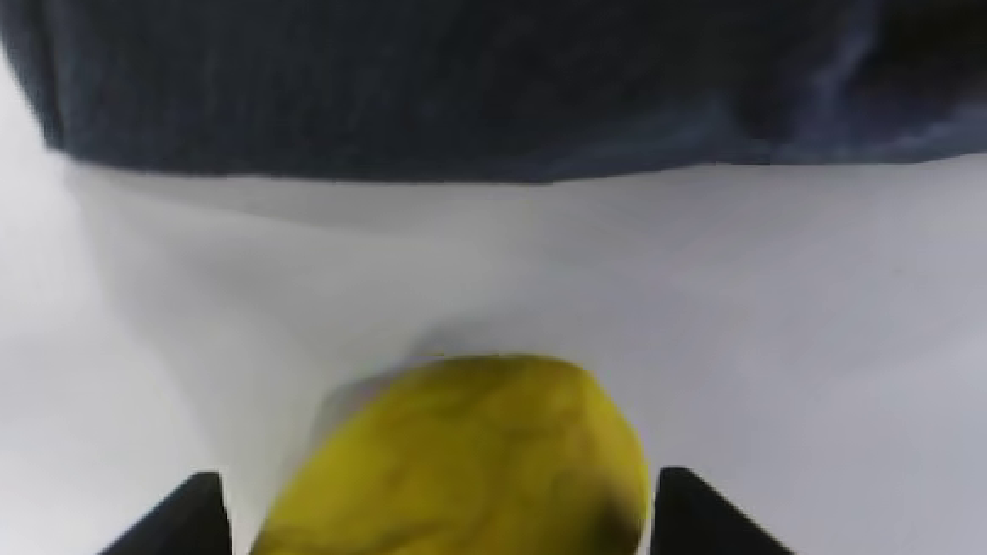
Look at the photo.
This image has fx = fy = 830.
- measured fingertip distance to the lemon located at (453, 537): 1.0 cm.
